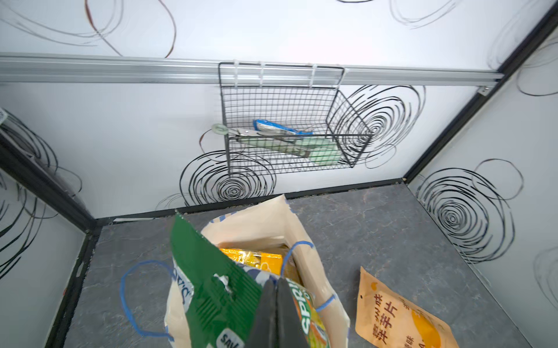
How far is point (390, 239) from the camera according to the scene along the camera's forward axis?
0.659 metres

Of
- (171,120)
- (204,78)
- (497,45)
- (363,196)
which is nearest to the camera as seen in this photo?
(204,78)

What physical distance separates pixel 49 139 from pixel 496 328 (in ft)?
3.935

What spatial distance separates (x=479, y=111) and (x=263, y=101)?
2.325ft

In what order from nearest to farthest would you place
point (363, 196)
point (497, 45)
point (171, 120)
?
point (171, 120) < point (497, 45) < point (363, 196)

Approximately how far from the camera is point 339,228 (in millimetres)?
661

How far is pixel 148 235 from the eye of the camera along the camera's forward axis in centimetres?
56.7

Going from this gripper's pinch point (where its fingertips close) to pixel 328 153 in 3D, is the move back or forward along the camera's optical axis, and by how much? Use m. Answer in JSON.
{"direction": "forward", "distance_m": 0.292}

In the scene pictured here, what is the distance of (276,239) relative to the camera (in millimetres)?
548

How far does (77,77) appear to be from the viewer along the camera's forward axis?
0.323m

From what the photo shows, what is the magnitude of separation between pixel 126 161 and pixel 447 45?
0.842 meters

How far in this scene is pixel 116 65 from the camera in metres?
0.326

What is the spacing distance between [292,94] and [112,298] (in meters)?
0.620

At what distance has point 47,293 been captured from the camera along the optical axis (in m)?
0.453

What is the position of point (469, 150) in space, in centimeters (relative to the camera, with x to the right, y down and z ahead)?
(65.1, -8.3, 65.9)

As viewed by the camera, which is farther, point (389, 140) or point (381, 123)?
point (389, 140)

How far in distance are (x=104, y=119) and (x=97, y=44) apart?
5.97 inches

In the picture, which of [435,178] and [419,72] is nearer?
[419,72]

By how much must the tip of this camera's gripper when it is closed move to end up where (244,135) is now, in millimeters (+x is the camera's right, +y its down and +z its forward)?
(-49, -109, 200)

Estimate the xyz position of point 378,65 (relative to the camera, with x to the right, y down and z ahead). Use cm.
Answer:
(23.8, -24.6, 46.0)

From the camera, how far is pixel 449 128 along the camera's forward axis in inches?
27.21

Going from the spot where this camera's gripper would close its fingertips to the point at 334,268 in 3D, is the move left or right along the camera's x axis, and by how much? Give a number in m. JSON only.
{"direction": "right", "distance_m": 0.169}

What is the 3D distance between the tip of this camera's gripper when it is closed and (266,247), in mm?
477

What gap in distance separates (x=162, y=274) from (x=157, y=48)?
491 millimetres

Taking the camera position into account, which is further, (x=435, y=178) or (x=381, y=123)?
(x=435, y=178)

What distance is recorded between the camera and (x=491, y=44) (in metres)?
0.489

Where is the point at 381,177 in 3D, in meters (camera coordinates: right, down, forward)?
(0.448, 0.002, 0.839)
